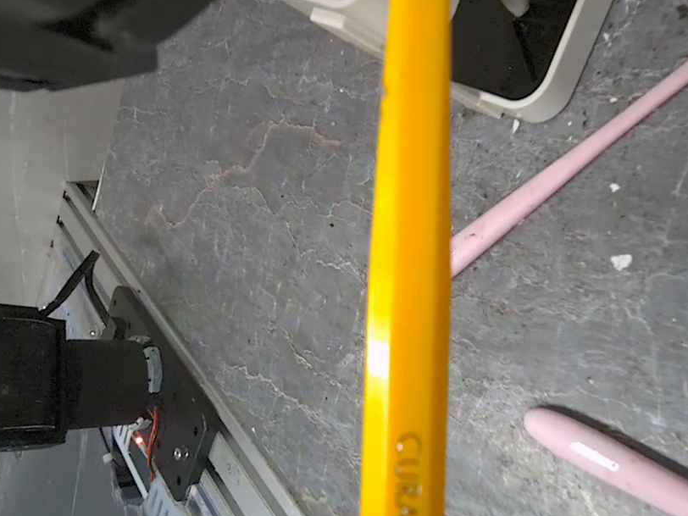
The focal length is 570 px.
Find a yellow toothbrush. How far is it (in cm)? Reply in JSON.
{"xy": [410, 284], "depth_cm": 7.2}
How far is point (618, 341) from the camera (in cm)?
21.9
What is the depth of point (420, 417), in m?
0.071
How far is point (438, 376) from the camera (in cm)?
7.1
